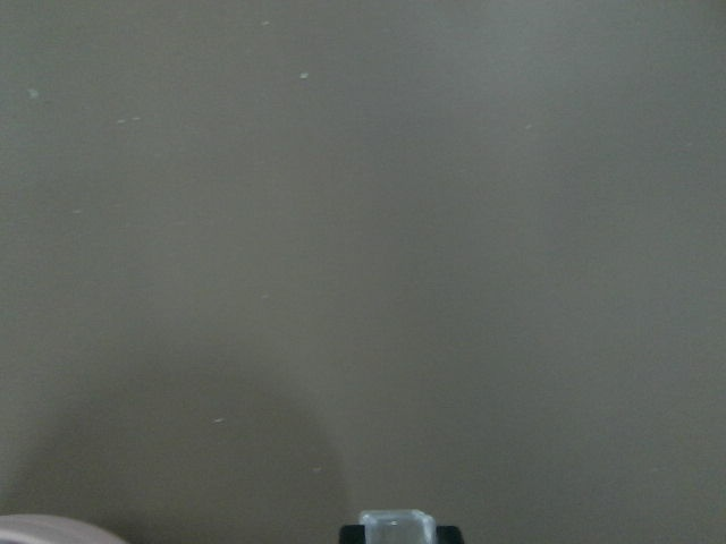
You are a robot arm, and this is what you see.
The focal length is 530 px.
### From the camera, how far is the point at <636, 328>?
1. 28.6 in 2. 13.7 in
2

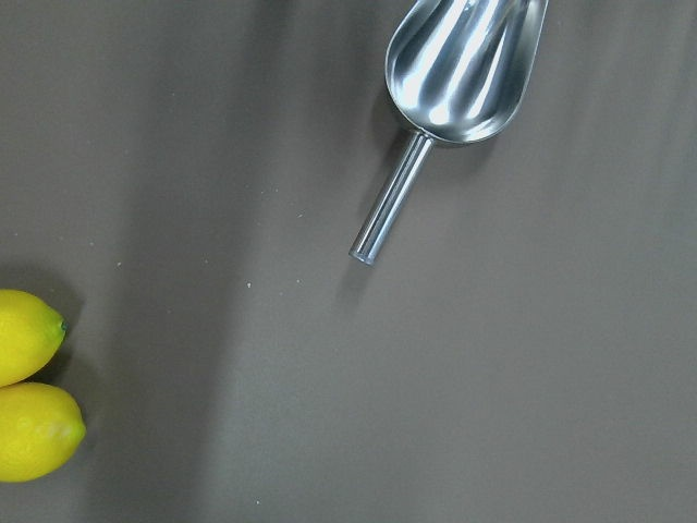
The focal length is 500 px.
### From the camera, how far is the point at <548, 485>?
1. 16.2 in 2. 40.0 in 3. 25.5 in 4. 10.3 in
1

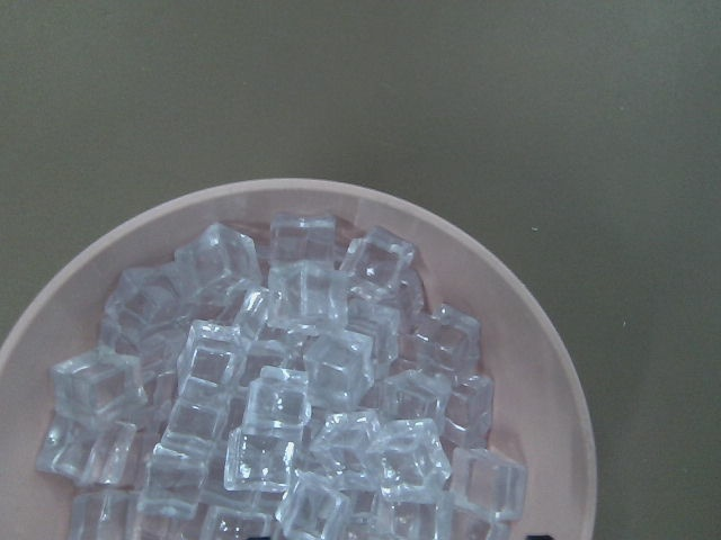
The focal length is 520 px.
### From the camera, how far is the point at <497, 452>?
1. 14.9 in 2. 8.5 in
2

